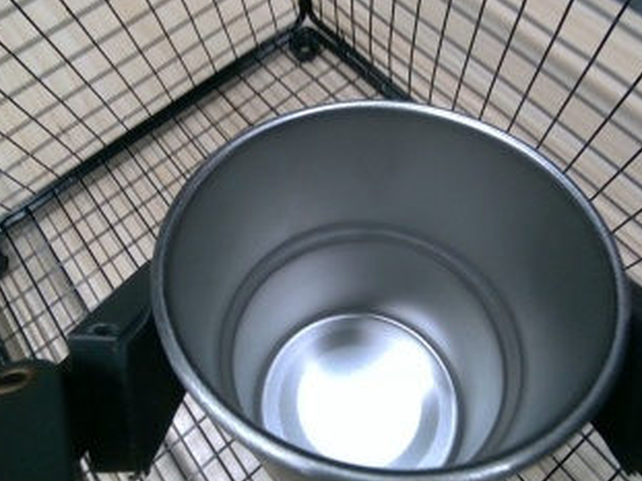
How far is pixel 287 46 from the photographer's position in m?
0.24

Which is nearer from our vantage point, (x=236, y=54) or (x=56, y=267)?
(x=56, y=267)

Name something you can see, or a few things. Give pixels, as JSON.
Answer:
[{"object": "steel cup", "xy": [384, 302]}]

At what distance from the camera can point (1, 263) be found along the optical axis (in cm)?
19.9

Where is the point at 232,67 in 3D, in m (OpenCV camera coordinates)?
(-0.045, -0.089, 0.229)

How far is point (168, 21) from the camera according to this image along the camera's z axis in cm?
25.5

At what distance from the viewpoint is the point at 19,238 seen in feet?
0.68

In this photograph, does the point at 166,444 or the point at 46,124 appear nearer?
the point at 166,444

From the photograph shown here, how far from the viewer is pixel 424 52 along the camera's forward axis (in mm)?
226

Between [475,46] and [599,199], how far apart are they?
0.318 feet

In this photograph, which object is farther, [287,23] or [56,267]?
[287,23]

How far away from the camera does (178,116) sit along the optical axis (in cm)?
22.6

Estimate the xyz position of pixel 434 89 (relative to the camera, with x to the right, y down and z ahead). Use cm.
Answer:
(5.5, -7.4, 21.8)

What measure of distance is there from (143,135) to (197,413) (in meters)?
0.13

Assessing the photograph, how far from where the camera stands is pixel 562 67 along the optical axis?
215mm

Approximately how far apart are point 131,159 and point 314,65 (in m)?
0.10

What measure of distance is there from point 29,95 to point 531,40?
266mm

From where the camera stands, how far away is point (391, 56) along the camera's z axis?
21.3 centimetres
